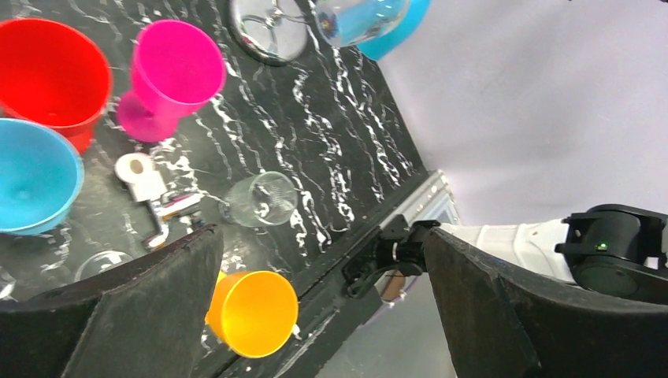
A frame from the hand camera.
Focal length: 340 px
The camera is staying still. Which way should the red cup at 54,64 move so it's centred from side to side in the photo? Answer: Right
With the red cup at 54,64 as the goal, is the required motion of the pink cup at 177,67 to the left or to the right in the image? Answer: Left
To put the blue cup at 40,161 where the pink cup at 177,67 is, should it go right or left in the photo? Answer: Right
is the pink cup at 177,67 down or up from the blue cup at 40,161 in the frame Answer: Up
